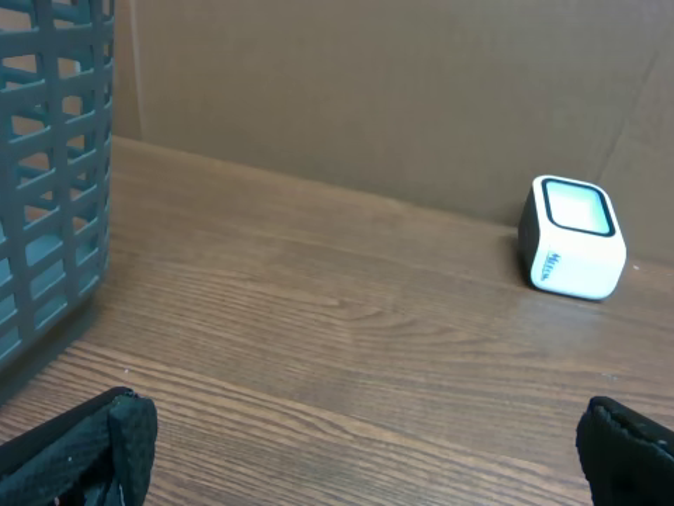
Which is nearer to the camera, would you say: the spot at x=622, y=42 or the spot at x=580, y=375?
the spot at x=580, y=375

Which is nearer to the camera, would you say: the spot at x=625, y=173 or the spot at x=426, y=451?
the spot at x=426, y=451

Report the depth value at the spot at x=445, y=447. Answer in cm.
~29.0 cm

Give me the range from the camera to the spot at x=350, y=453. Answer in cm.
~27.9 cm

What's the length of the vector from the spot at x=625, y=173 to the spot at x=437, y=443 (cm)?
~44.4 cm

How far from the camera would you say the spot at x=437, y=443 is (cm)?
~29.3 cm

